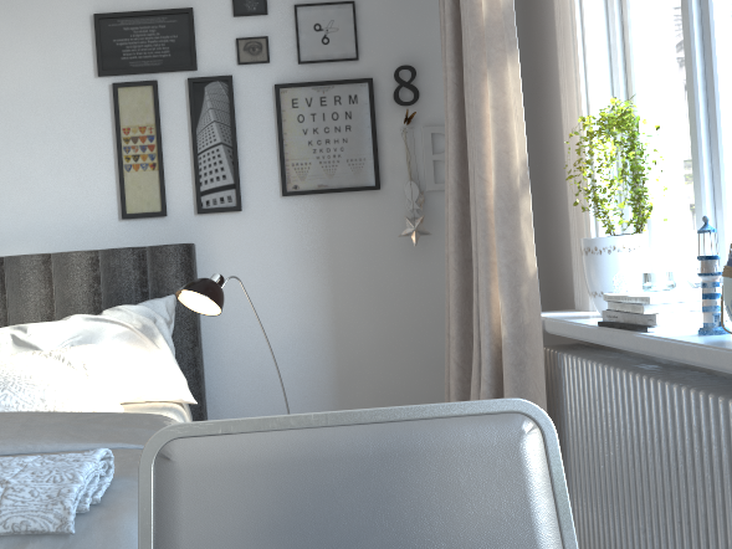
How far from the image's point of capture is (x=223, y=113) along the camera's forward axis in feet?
13.3

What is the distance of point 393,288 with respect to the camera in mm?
4123

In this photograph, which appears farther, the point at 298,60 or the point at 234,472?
the point at 298,60

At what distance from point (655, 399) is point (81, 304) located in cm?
217

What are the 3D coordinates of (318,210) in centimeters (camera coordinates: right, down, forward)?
(-18, -24, 409)

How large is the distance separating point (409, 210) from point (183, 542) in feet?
10.1

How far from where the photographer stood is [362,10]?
13.5 ft

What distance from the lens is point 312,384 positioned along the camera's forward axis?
4.09 metres

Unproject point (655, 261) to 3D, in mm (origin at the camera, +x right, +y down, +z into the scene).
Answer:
(657, -30, 2567)

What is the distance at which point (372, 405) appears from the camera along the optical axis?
13.5 feet

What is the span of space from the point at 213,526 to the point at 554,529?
13.3 inches

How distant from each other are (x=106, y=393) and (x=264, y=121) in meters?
1.28

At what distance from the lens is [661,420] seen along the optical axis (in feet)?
7.77

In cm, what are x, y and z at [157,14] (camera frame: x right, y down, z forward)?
(-77, -96, 400)

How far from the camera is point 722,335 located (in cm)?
217

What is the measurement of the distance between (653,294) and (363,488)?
1.49 metres

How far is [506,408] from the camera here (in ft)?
3.71

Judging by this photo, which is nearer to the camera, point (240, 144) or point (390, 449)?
point (390, 449)

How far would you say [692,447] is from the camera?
2.24 m

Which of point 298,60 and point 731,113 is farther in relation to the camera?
point 298,60

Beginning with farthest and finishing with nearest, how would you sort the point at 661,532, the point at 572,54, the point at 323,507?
1. the point at 572,54
2. the point at 661,532
3. the point at 323,507

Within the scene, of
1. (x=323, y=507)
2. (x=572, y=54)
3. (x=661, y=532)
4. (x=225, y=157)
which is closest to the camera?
(x=323, y=507)

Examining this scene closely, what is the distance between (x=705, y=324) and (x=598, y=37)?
121 cm
